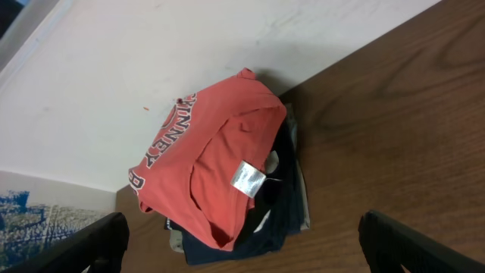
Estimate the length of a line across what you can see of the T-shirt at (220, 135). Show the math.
Physical size ~ 23.2 cm
Edges: (175, 220), (254, 74)
Size in the image = sqrt((254 - 175)**2 + (220 - 74)**2) = 166 px
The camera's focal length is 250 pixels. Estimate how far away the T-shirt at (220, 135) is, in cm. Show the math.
Depth = focal length * physical size / size in the image = 250 * 23.2 / 166 = 34.9 cm
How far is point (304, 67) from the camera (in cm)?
47.0
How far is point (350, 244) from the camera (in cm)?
35.1
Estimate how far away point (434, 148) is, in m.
0.337
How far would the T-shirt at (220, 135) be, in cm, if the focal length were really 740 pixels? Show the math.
Depth = focal length * physical size / size in the image = 740 * 23.2 / 166 = 103.4 cm
